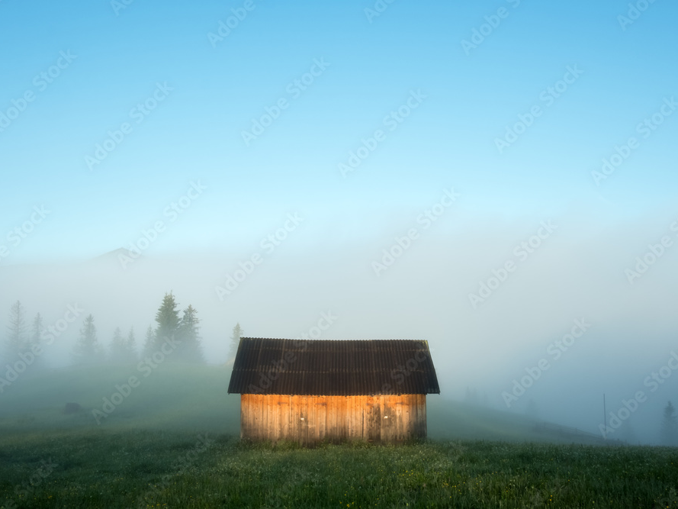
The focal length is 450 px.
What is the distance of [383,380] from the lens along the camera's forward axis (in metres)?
26.8

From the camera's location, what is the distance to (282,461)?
19408mm

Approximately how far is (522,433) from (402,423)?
34296mm

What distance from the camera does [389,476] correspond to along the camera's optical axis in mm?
14130

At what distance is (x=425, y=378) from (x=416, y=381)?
672 mm

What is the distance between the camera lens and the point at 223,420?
151ft

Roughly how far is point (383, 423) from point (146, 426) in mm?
26861

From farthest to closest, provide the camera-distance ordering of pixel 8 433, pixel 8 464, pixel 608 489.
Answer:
pixel 8 433 → pixel 8 464 → pixel 608 489

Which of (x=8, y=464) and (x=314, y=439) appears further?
(x=314, y=439)

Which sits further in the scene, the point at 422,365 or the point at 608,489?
the point at 422,365

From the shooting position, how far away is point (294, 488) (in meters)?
13.3

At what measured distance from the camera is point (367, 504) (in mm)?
11566

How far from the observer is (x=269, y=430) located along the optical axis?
25916 millimetres

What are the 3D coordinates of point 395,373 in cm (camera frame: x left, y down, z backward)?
(-342, 737, -2728)

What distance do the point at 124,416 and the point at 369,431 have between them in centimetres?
3616

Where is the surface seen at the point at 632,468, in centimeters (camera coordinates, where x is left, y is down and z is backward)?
(-901, 665, -1392)

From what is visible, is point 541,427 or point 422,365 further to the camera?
point 541,427

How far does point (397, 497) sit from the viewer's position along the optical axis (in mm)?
11623

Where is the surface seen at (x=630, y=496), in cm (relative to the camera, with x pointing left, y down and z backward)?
(-675, 566, -1051)

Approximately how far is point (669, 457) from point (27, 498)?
21348mm

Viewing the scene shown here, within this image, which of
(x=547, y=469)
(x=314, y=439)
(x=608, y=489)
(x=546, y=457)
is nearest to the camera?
(x=608, y=489)

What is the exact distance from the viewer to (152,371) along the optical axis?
71.8m

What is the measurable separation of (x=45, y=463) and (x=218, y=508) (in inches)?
580
